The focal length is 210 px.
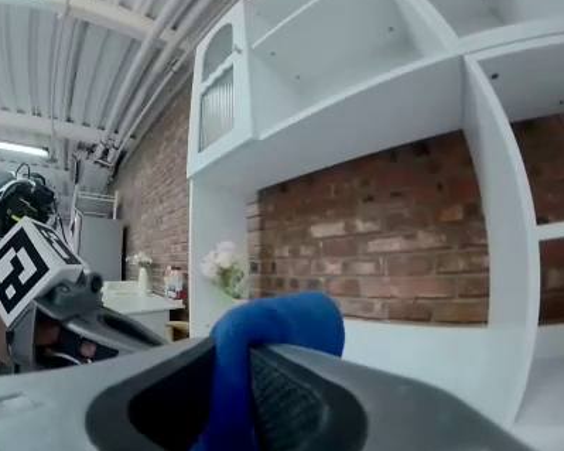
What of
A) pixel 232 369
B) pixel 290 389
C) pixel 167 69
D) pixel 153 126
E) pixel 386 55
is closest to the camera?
pixel 290 389

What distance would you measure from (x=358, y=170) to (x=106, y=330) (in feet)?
2.260

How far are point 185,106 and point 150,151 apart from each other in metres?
0.749

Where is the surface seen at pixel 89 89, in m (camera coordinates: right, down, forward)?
(-2.088, -1.610, 1.554)

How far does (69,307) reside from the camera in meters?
0.109

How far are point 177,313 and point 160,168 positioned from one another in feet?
4.090

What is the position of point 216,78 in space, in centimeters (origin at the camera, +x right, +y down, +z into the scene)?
(-19.1, -48.4, 59.3)

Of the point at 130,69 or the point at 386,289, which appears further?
the point at 130,69

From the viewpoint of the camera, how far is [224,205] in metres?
0.726

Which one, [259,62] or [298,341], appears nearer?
[298,341]

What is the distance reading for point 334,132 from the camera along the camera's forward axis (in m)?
0.452

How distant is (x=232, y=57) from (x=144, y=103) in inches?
69.72

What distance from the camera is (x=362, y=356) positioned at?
0.482 meters

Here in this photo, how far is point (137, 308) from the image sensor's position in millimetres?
909

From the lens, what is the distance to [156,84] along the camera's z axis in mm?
1487

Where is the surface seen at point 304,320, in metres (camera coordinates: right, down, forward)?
(0.014, 0.054, 0.117)

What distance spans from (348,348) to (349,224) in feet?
1.135

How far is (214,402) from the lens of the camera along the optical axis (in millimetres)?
86

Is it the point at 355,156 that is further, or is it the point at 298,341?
the point at 355,156

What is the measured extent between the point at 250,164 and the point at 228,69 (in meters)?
0.319

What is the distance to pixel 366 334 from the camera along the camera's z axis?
0.495 m

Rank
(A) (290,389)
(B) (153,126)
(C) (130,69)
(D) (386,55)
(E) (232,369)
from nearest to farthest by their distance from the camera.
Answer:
(A) (290,389) < (E) (232,369) < (D) (386,55) < (C) (130,69) < (B) (153,126)

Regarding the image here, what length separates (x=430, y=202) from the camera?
520mm
